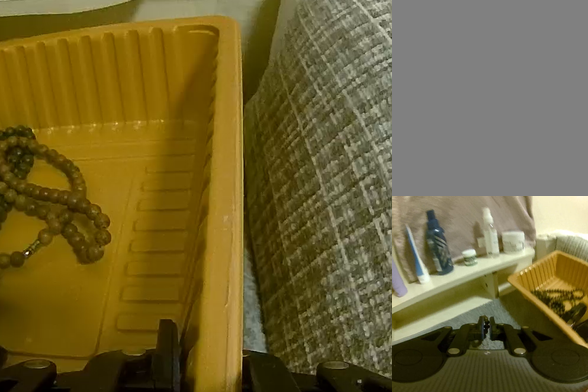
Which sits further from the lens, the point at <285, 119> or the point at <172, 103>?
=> The point at <172, 103>.
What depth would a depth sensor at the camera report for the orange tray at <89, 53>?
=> 0.280 meters or so.
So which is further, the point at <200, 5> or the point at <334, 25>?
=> The point at <200, 5>.
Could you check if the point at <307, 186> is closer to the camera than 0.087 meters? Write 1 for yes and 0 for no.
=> 0
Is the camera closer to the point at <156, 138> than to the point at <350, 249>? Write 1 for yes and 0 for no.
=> 0
